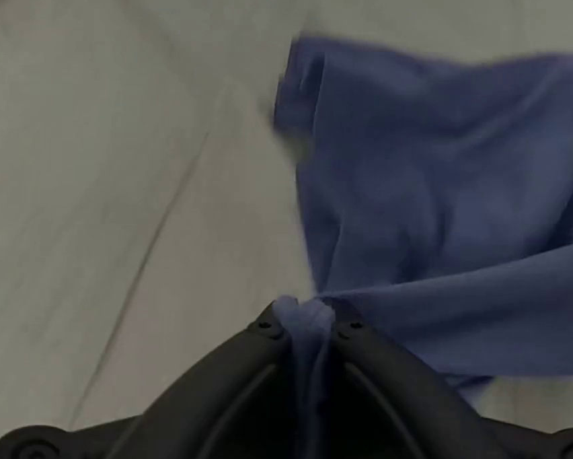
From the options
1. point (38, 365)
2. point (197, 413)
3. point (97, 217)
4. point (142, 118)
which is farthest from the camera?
point (142, 118)

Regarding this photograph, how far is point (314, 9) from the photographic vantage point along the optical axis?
0.26m

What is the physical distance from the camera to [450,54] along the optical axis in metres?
0.23

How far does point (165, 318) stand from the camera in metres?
0.18

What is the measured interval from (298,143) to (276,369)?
146 millimetres

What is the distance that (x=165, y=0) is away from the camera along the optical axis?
0.911 feet

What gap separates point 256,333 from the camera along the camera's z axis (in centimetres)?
9.7

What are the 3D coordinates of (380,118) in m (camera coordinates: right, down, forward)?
(0.052, -0.060, 0.200)

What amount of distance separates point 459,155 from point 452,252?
55 millimetres

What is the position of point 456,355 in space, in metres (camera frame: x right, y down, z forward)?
(0.066, 0.053, 0.141)

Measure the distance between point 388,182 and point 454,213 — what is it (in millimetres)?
37

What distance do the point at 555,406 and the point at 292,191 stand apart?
6.75 inches

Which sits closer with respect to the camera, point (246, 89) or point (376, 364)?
point (376, 364)

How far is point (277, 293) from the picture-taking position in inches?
6.99

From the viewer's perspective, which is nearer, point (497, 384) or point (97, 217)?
point (497, 384)

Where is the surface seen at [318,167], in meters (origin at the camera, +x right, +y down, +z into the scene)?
(0.017, -0.032, 0.197)

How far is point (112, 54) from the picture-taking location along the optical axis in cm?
25.5

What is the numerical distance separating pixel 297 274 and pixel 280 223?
1.09 inches

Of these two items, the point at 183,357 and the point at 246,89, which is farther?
the point at 246,89

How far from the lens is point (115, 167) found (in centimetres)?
21.2

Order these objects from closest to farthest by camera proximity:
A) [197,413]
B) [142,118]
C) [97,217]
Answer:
[197,413]
[97,217]
[142,118]

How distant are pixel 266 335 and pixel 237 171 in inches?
4.91

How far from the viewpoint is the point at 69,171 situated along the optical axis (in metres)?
0.21
